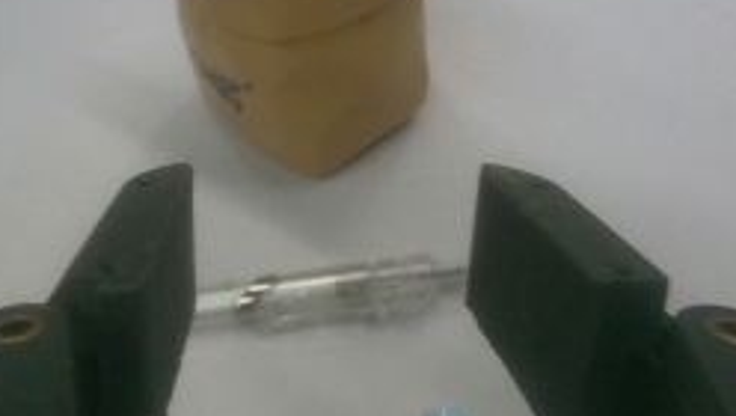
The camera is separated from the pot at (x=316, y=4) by 6.2 inches.
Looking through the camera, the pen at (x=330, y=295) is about 7.1 inches away.
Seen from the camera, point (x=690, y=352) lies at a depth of 2.7 inches.
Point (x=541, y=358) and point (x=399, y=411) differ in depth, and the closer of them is point (x=541, y=358).
